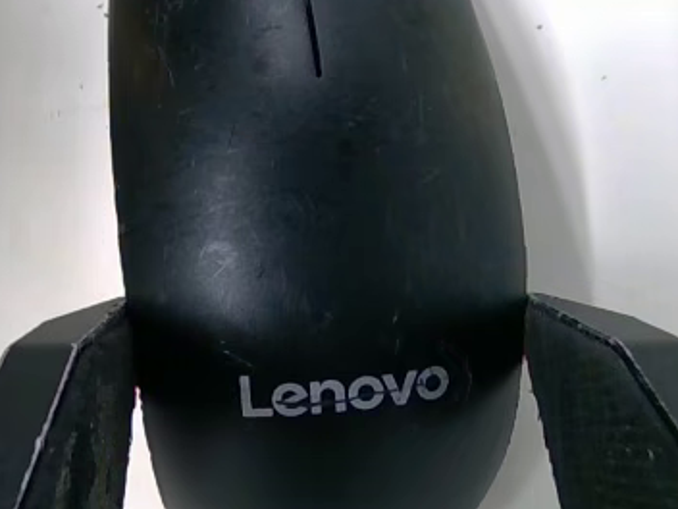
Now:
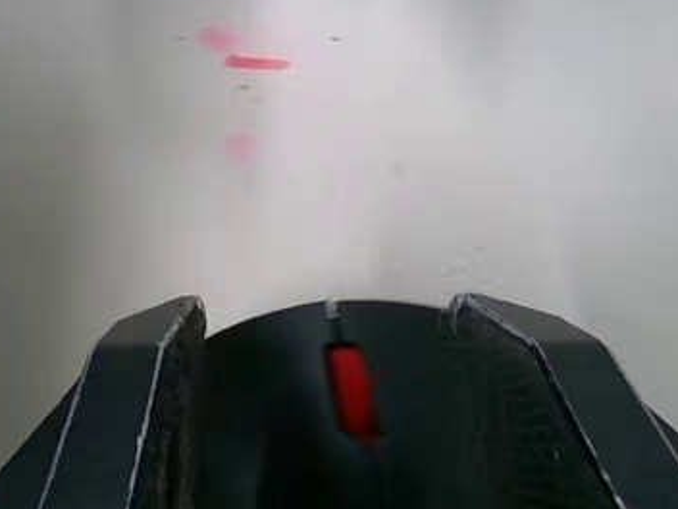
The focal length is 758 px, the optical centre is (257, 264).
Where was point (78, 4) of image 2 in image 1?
out of view
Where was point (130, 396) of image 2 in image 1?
on the gripper
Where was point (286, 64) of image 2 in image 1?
out of view
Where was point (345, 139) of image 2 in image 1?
out of view
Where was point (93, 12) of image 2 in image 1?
out of view
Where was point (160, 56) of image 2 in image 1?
out of view
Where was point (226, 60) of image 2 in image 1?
out of view
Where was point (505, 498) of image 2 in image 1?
on the gripper
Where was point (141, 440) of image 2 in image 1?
on the gripper
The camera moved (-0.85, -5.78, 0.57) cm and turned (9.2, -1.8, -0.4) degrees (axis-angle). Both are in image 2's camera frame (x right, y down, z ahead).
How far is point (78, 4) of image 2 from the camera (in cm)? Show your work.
Match in image 1: out of view, so can't triangulate
Estimated depth ≈ 17.5 cm
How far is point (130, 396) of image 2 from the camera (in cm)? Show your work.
Match in image 1: it moves with the camera, so can't triangulate
Estimated depth ≈ 6.5 cm
